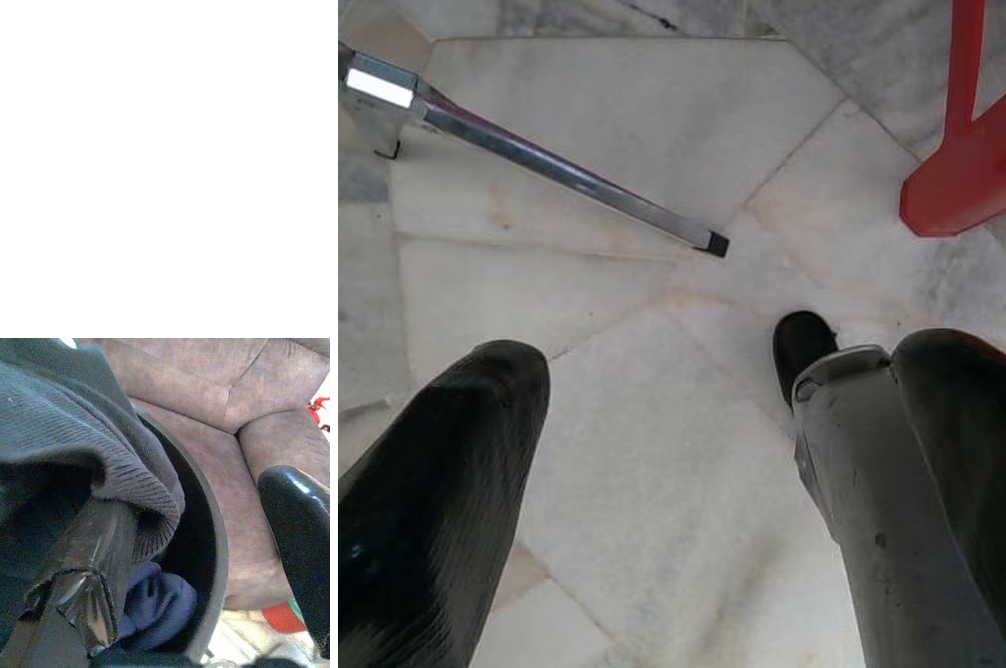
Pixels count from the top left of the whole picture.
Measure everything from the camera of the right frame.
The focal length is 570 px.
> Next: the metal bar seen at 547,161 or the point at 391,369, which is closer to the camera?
The metal bar seen at 547,161.
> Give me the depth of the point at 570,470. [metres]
About 0.662 metres.
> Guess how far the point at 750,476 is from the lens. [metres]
About 0.638 metres.
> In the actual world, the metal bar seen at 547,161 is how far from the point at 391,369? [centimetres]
About 38.3 centimetres.
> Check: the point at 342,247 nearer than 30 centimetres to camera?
No.
